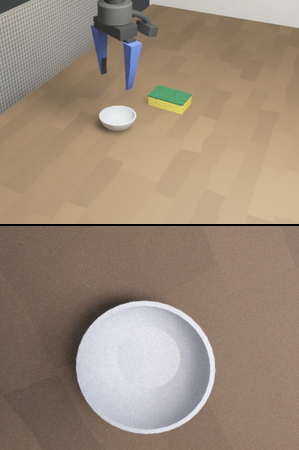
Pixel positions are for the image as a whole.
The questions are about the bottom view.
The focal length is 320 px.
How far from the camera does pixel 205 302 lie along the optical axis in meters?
0.23

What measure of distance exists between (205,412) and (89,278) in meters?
0.13

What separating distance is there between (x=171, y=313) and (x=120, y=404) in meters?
0.07

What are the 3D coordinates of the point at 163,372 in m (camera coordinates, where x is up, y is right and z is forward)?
(-0.025, 0.011, 0.236)

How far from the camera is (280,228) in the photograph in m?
0.21

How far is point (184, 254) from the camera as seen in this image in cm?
22.0

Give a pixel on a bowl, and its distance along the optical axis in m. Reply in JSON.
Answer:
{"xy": [145, 367], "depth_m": 0.236}

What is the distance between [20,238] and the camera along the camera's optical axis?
22.6 cm

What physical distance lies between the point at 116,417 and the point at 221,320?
0.326 feet

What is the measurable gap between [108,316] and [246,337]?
100 millimetres

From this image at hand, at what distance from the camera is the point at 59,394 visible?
0.821 feet

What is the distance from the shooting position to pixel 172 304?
0.23m

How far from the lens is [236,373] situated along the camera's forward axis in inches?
9.31

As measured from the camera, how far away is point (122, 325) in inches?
8.83

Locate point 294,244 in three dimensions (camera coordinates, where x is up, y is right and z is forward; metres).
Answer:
(0.063, 0.097, 0.213)
